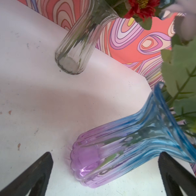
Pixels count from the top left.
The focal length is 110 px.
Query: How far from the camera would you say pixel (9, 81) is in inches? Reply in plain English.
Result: I'd estimate 9.8 inches.
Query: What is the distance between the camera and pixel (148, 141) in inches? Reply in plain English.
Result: Close to 5.1 inches.
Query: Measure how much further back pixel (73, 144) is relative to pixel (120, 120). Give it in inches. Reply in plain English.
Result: My estimate is 2.3 inches.
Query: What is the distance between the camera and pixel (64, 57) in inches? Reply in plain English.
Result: That's 13.2 inches.
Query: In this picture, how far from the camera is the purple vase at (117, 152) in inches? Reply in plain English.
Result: That's 6.6 inches.
